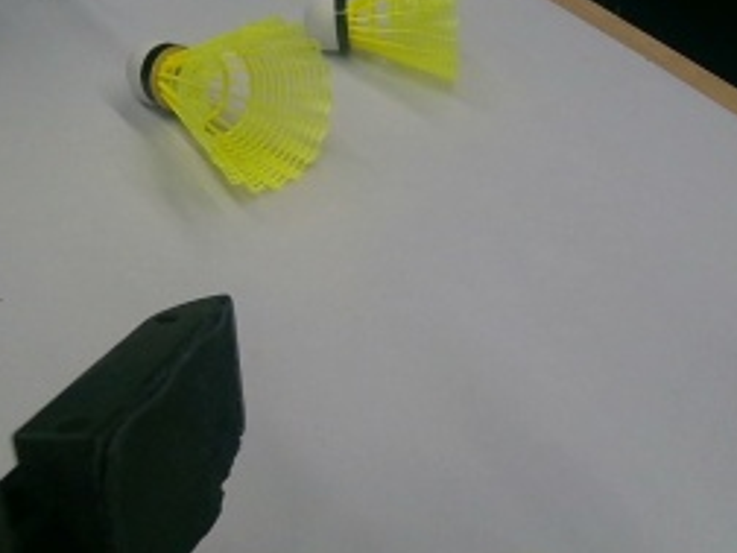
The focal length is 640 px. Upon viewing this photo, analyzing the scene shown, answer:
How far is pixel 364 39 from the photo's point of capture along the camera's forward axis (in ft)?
1.08

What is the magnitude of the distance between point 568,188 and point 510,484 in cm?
16.3

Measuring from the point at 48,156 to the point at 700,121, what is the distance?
35.0 centimetres

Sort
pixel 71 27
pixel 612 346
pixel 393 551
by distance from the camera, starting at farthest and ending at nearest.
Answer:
pixel 71 27
pixel 612 346
pixel 393 551

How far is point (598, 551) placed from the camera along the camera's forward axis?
0.575 ft

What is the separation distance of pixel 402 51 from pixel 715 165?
0.19 metres

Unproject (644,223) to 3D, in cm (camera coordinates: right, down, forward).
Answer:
(13.2, -2.5, 29.0)

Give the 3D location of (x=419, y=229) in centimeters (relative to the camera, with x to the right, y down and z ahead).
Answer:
(2.1, -1.9, 25.8)

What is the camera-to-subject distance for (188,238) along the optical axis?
233mm

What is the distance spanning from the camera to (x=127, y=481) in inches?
2.59

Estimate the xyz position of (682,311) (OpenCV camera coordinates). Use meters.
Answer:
(0.132, 0.015, 0.252)

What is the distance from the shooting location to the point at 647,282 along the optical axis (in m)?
0.26

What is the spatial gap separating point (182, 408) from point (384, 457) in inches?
4.61

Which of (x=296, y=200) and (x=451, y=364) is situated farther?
(x=296, y=200)

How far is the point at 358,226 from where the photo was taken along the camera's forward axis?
25.3 centimetres

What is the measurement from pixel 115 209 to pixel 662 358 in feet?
0.69

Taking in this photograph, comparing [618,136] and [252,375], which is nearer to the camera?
[252,375]

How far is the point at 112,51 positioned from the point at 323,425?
21.3 cm

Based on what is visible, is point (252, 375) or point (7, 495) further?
point (252, 375)

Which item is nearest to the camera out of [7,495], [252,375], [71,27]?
[7,495]

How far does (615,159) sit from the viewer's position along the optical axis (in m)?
0.33

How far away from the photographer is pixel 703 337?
0.24m

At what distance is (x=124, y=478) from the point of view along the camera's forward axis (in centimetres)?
6.5
